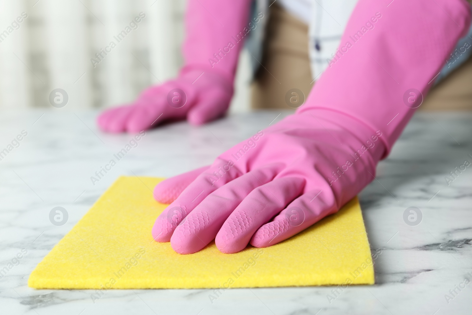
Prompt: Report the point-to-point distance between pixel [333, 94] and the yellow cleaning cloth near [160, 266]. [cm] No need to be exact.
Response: 20

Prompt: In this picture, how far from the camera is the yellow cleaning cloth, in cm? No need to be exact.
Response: 39

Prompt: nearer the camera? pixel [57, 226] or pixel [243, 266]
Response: pixel [243, 266]

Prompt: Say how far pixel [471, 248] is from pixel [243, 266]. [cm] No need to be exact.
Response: 14

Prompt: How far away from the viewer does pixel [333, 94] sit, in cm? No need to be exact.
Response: 51

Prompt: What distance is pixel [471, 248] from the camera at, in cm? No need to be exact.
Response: 42

